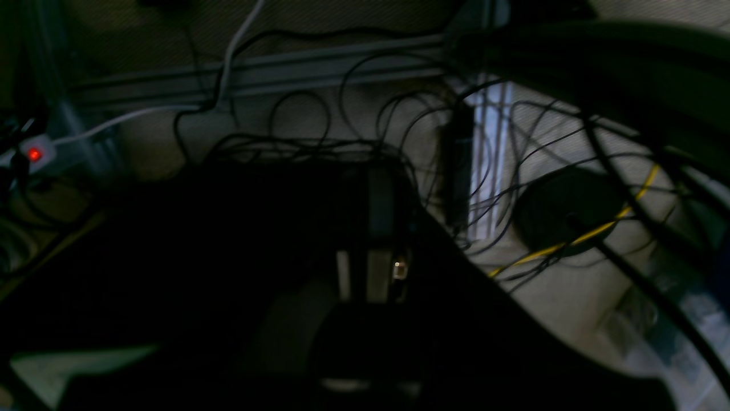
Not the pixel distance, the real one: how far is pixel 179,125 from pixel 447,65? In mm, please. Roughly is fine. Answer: 571 mm.
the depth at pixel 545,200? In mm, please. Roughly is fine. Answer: 659 mm.
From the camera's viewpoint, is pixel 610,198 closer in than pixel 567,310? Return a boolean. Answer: True
